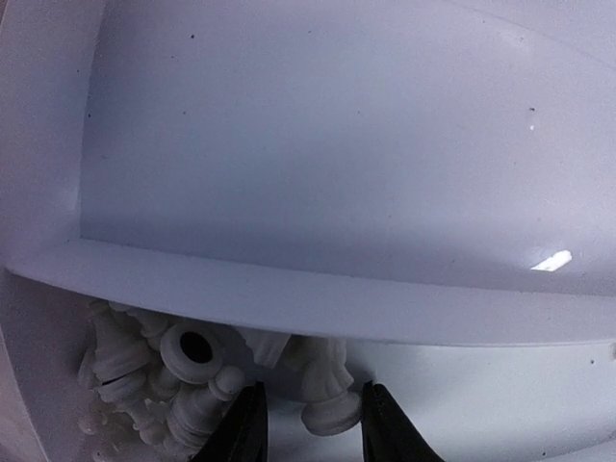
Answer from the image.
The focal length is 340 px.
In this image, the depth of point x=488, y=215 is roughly 84 millimetres.
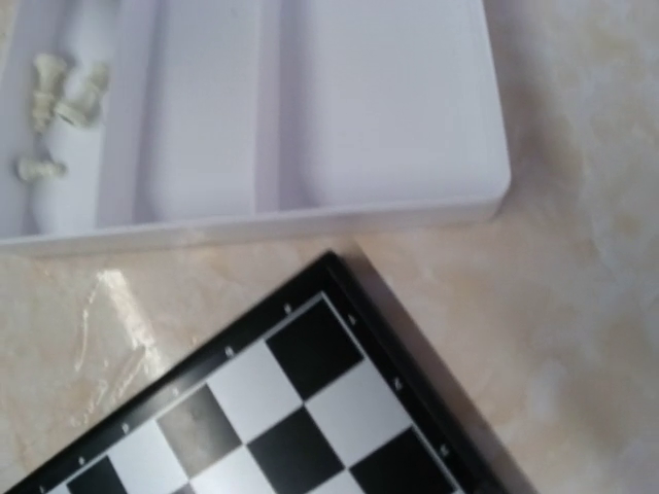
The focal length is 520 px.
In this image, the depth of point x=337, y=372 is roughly 211 millimetres.
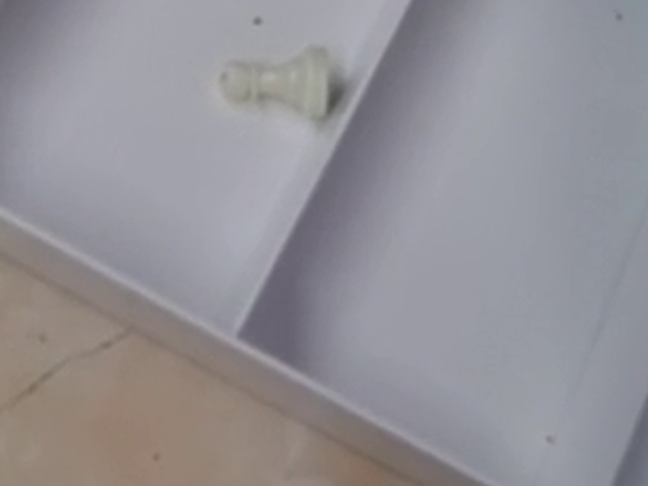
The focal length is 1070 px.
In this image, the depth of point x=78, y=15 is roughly 234 millimetres.
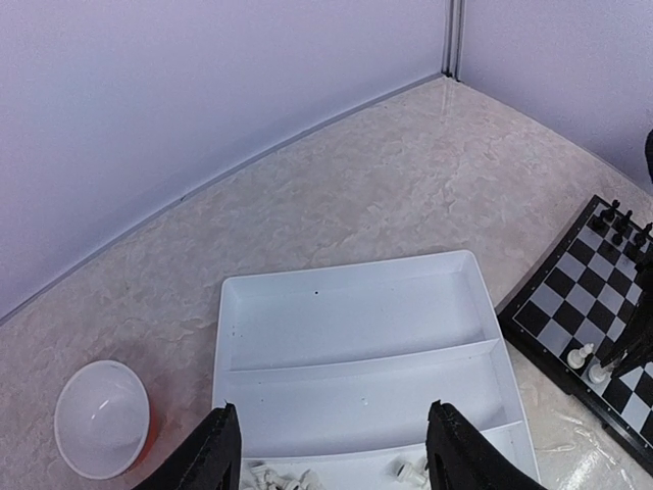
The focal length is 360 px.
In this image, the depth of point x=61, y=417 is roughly 257 millimetres.
